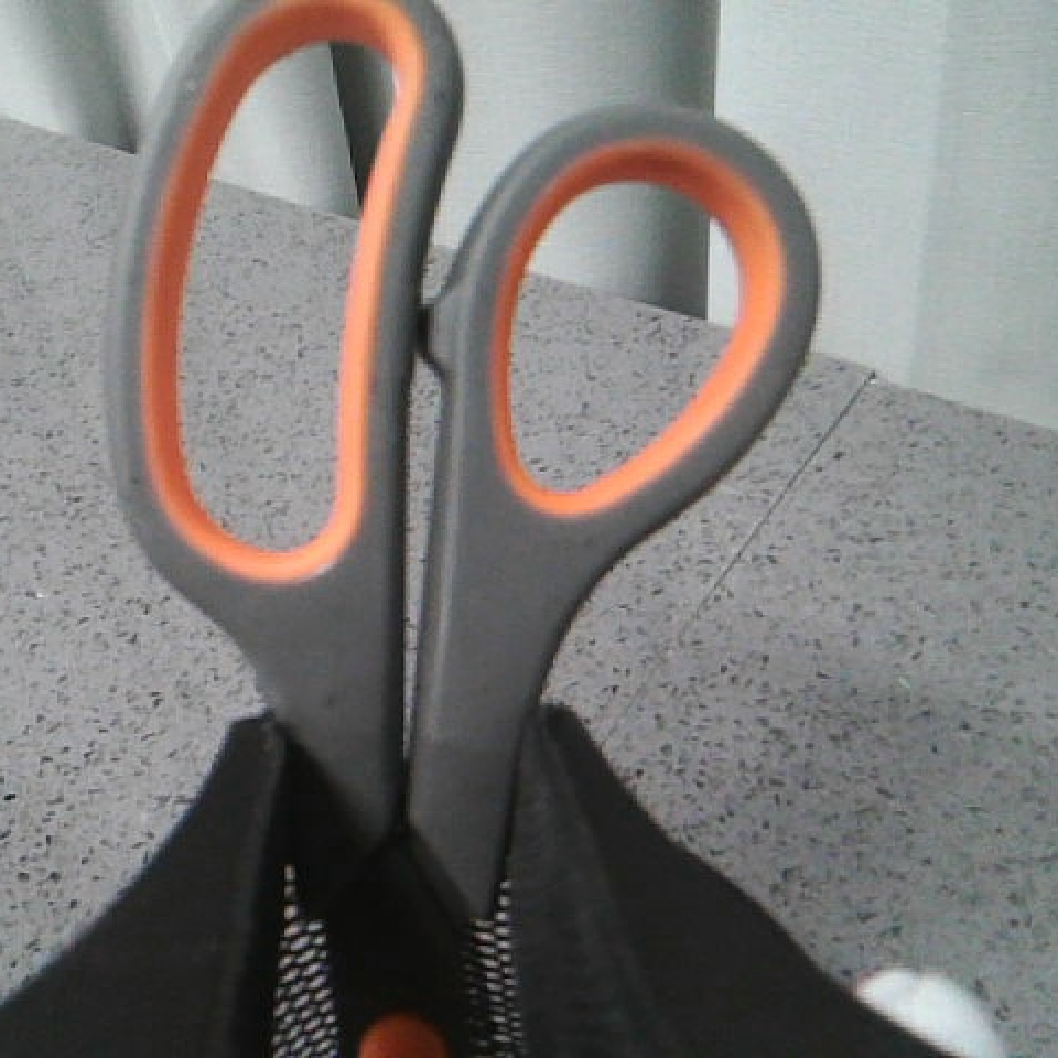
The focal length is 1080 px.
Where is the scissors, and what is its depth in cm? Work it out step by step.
Location: (519, 545)
Edge pixels: (108, 344), (623, 553)
Span in pixels = sqrt((623 - 108)^2 + (553 - 344)^2) = 556 px
Physical span ≈ 5.8 cm
Depth = focal length * physical span / span in pixels = 1080 * 5.8 / 556 = 11.3 cm
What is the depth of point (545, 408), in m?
0.341
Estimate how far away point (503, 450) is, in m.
0.105
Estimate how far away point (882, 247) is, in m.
0.308
